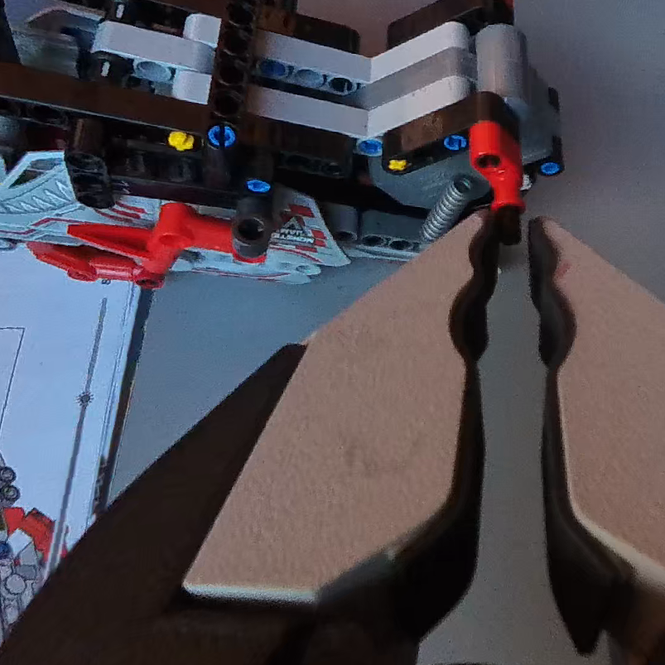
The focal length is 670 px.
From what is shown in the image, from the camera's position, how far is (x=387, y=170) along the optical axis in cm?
15.6

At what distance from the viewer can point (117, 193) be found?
0.525ft

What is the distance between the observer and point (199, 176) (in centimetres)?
15.6

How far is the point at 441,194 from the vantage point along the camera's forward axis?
0.170 meters

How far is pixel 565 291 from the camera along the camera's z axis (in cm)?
9.9
